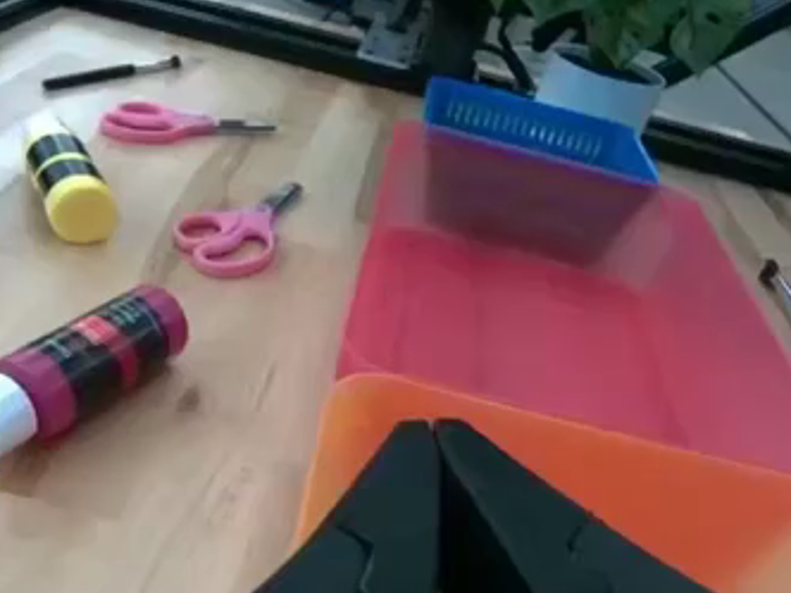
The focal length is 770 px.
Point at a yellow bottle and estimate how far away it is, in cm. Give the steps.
Pixel: (65, 177)
Edges: (40, 192), (93, 165)
Size in the image = sqrt((93 - 40)^2 + (192 - 165)^2) = 59 px
True size: about 2.9 cm
Depth = focal length * true size / size in the image = 770 * 2.9 / 59 = 37.8 cm
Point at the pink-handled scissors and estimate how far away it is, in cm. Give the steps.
Pixel: (141, 120)
Edges: (101, 122), (263, 122)
Size in the image = 263 - 101 = 162 px
True size: about 11.7 cm
Depth = focal length * true size / size in the image = 770 * 11.7 / 162 = 55.6 cm
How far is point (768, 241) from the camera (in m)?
0.61
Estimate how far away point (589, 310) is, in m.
0.45
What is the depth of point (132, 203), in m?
0.44
